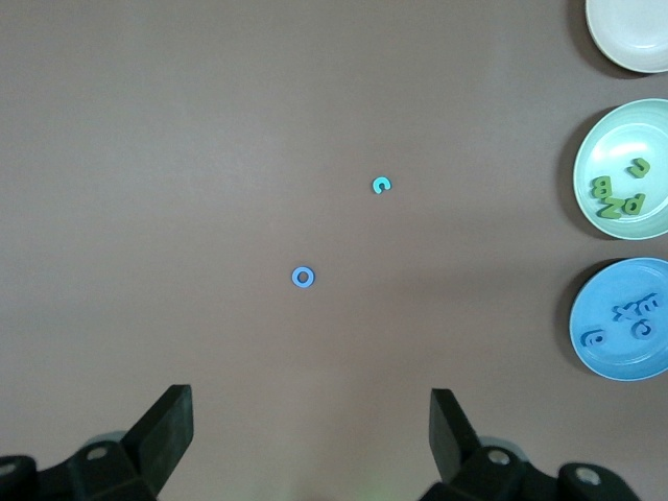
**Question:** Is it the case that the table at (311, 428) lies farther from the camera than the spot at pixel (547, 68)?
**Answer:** yes

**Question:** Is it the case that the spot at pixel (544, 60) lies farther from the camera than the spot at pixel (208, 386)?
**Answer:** no

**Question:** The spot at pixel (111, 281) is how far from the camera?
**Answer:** approximately 63.4 cm

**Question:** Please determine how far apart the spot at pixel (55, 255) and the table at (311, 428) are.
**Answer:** approximately 49.4 cm

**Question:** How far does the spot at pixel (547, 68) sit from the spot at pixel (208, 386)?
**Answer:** approximately 71.2 cm

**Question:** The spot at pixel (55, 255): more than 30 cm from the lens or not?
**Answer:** yes

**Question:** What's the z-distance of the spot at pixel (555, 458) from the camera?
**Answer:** approximately 67.9 cm

